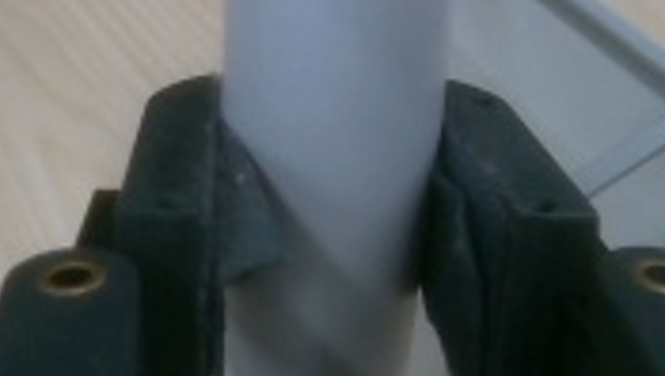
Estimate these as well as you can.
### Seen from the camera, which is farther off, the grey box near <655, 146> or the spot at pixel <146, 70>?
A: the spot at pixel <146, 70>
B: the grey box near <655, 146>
A

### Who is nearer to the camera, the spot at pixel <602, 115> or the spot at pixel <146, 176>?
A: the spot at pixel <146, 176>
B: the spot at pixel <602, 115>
A

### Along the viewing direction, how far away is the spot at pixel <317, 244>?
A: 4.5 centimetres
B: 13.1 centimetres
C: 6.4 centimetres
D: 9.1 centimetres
D

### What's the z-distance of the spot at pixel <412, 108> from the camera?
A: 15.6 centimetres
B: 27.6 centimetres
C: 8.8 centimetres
C

